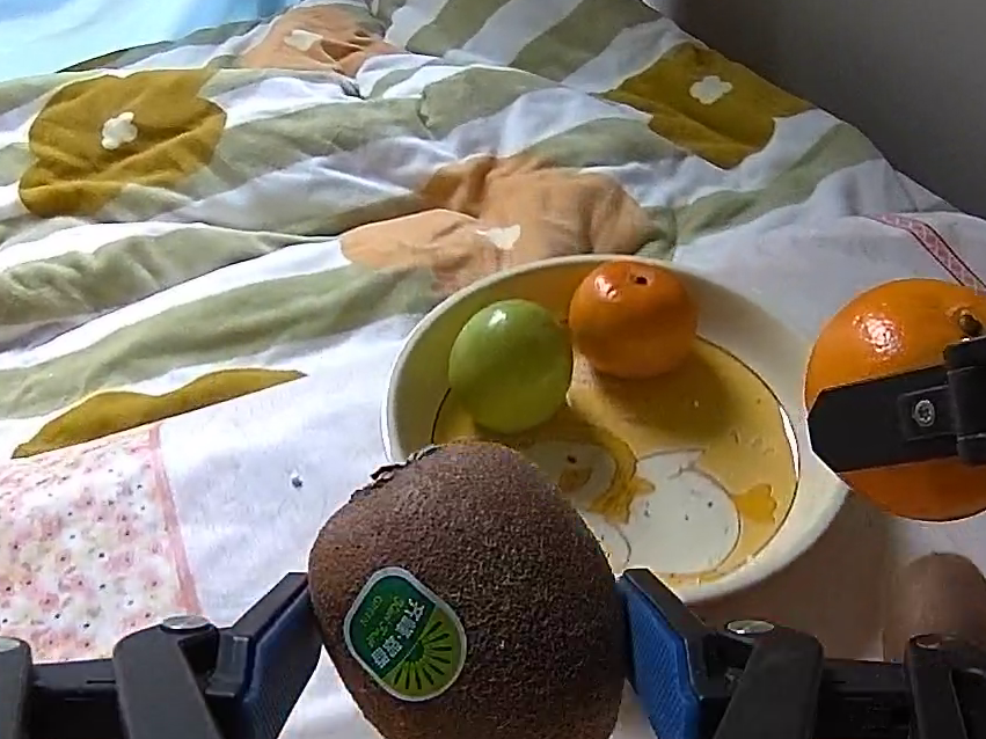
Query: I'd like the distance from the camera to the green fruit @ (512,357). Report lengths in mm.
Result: Depth: 359 mm.
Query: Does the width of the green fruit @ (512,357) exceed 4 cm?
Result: yes
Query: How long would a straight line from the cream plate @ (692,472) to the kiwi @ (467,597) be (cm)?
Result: Roughly 25.7 cm.
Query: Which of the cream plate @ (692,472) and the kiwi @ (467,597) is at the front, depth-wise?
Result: The kiwi, by the look of it.
